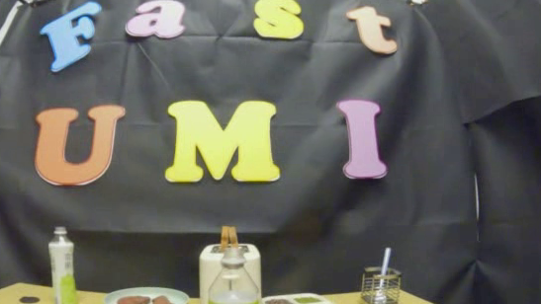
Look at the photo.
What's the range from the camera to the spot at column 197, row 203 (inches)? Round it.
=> 35
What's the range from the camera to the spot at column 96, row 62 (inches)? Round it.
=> 38
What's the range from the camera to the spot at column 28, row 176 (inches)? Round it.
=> 31
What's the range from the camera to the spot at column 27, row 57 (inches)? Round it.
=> 35
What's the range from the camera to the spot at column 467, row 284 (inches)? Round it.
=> 35
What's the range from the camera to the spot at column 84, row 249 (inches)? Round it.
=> 30
